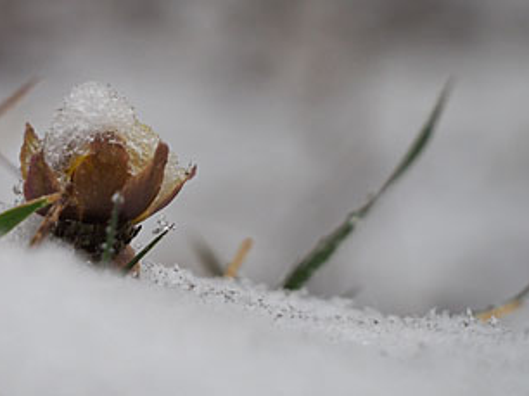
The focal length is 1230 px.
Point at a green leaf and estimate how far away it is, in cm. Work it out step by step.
Pixel: (363, 210)
Edges: (289, 289), (452, 83)
Apparent size = √((452 - 289)² + (289 - 83)²) = 263 px
Physical size ≈ 4.7 cm
Depth = focal length · physical size / apparent size = 1230 · 4.7 / 263 = 22.0 cm
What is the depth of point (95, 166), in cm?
16.5
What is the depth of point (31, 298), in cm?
13.5
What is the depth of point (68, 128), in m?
0.170
